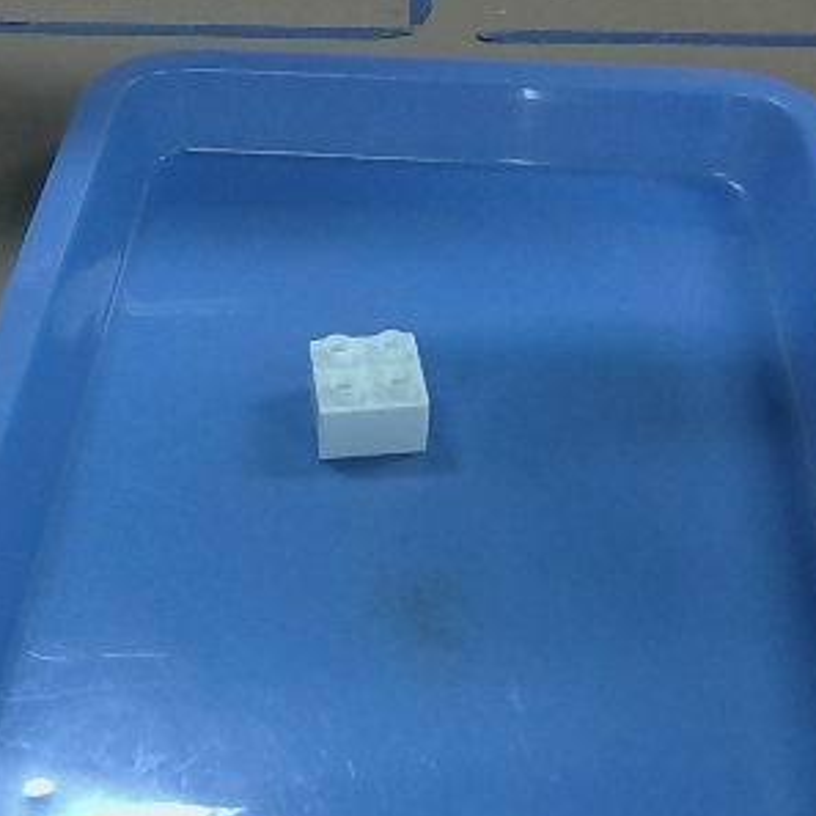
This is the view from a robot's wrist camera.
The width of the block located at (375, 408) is 3.1 cm.
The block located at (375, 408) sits 36.3 cm from the camera.
